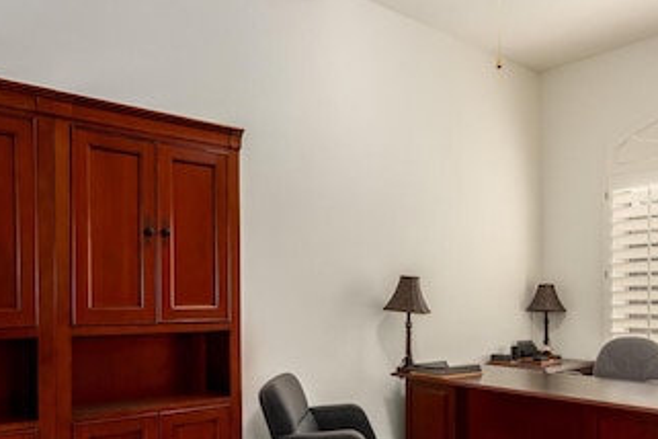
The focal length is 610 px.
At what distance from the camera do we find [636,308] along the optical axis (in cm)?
499

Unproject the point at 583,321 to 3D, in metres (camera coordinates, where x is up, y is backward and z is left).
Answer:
(-0.92, -5.35, -2.25)

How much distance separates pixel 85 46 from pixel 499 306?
12.5 ft

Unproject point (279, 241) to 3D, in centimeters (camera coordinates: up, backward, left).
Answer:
(-15, -380, 31)

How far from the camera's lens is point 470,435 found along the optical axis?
3.78m

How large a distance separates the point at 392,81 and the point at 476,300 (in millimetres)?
1900

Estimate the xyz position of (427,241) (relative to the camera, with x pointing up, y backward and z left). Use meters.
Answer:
(-0.19, -4.76, -0.76)

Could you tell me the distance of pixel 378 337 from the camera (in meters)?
4.29

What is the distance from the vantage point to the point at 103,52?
3251 mm

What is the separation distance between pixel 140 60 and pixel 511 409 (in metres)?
2.90

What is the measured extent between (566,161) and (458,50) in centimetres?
148

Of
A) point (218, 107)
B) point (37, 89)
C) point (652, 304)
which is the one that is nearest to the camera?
point (37, 89)

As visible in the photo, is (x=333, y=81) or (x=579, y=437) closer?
(x=579, y=437)

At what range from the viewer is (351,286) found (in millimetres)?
4166

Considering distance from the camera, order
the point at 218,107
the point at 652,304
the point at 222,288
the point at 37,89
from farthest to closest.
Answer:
the point at 652,304 → the point at 218,107 → the point at 222,288 → the point at 37,89

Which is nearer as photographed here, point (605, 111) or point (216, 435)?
point (216, 435)

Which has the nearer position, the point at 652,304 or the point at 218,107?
the point at 218,107

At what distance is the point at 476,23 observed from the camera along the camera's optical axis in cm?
495

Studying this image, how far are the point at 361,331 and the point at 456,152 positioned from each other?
1796 mm

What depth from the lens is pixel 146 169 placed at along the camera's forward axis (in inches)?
113

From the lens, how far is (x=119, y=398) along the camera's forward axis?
2.97 metres

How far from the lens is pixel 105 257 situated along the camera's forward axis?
2703mm

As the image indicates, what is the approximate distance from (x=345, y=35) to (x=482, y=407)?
265cm
